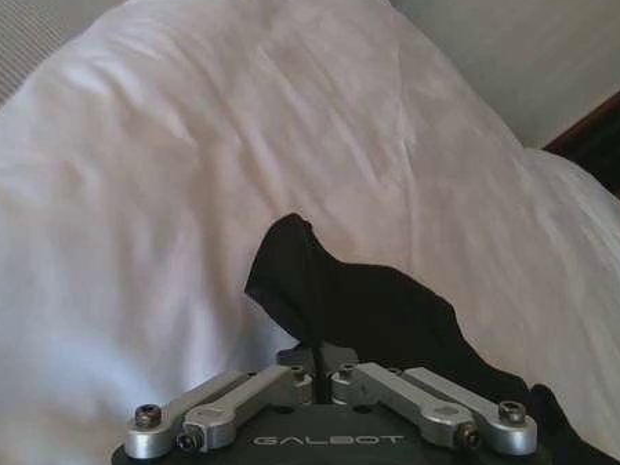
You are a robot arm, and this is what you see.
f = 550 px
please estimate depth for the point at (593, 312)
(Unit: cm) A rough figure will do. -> 84 centimeters
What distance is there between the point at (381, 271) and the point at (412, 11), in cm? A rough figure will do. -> 323 centimeters
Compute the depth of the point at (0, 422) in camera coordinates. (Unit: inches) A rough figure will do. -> 8 inches
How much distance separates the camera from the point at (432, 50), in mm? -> 1323 millimeters
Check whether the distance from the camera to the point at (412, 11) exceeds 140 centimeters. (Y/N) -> Y
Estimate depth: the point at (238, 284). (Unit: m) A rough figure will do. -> 0.31 meters
